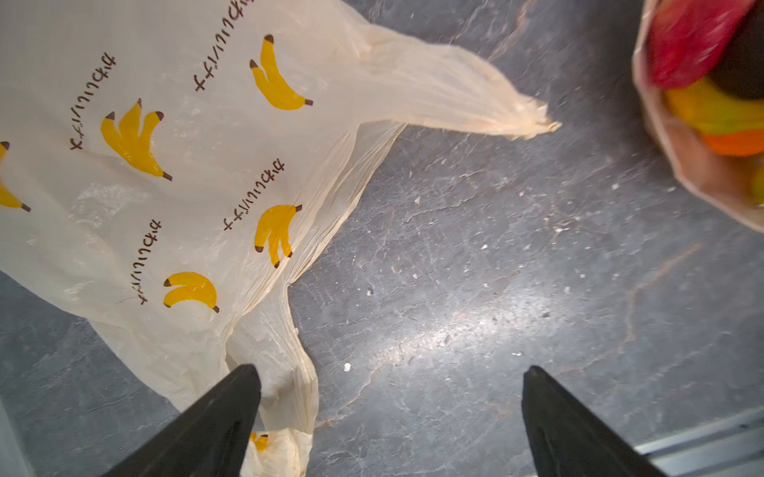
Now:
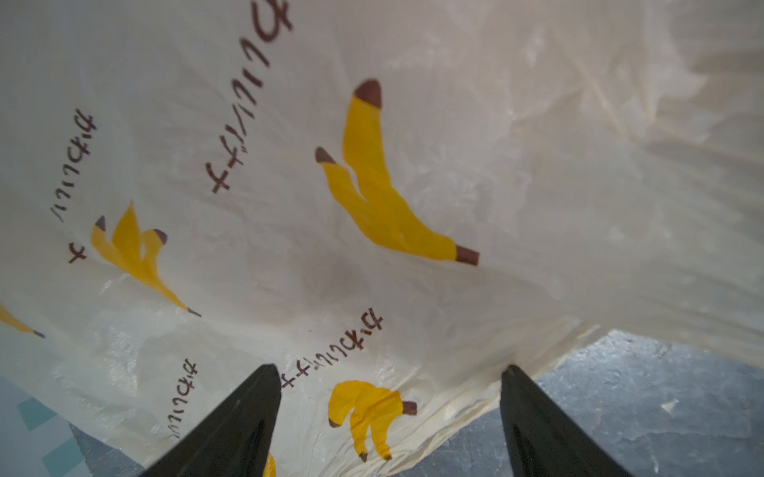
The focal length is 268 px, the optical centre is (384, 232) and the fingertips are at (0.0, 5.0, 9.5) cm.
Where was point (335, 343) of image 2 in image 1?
[258, 179]
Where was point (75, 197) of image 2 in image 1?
[93, 102]
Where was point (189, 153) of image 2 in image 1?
[185, 69]
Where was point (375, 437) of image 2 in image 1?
[283, 244]
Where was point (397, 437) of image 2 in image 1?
[293, 233]
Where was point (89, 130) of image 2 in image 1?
[111, 65]
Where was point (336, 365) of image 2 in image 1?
[259, 198]
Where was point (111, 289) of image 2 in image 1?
[101, 168]
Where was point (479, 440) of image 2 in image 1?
[343, 243]
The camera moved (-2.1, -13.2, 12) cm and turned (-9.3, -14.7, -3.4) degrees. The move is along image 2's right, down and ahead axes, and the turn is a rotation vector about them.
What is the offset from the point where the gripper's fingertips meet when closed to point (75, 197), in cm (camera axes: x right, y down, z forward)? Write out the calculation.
Same point in image 1: (93, 102)
Lens distortion: small, but non-square pixels can throw off triangulation
Depth ≈ 12.3 cm
Right of the camera = (x - centre x) × depth / focal length = (75 - 384) × 12.3 / 268 = -14.2 cm
Down from the camera = (y - centre y) × depth / focal length = (197 - 232) × 12.3 / 268 = -1.6 cm
From the fingertips = (right, down, depth) - fingertips = (-14.2, -1.6, 12.3) - (0.0, 5.0, 9.5) = (-14.2, -6.6, 2.8) cm
Would the fingertips close on that exact spot? no
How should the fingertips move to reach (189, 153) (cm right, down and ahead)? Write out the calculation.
Same point in image 1: (185, 69)
Lens distortion: small, but non-square pixels can throw off triangulation
Depth ≈ 10.8 cm
Right of the camera ≈ -7.9 cm
Down from the camera ≈ -3.0 cm
From the fingertips = (right, down, depth) - fingertips = (-7.9, -3.0, 10.8) - (0.0, 5.0, 9.5) = (-7.9, -8.0, 1.3) cm
Would the fingertips close on that exact spot? no
